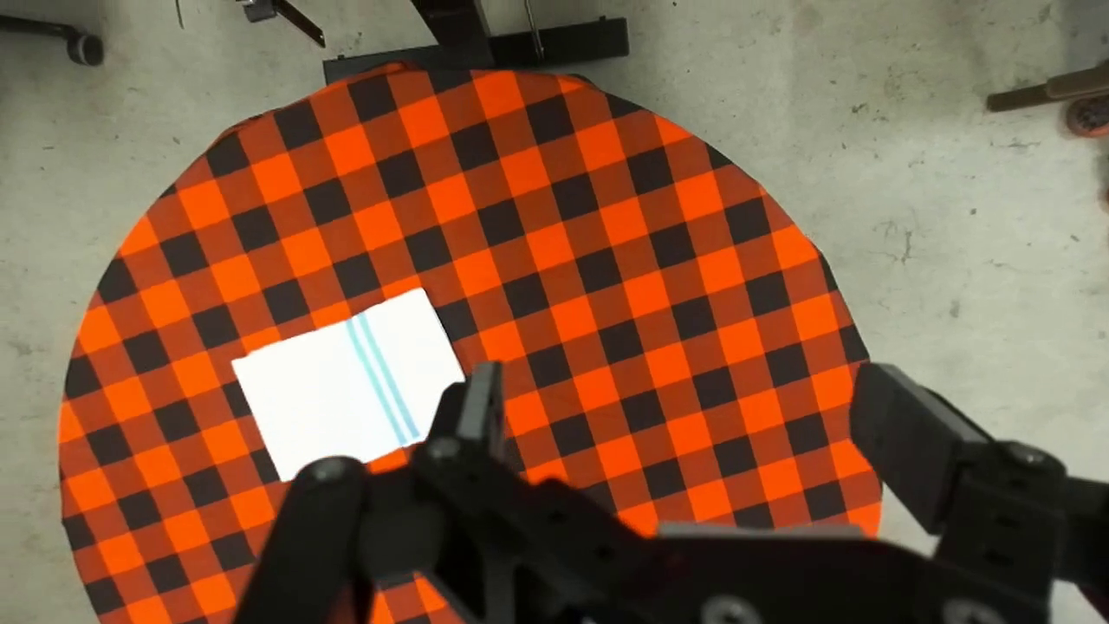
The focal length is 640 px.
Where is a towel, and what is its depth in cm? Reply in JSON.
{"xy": [321, 398], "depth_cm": 69.2}
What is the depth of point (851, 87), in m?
1.338
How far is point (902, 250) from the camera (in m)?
1.393
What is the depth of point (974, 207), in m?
1.382
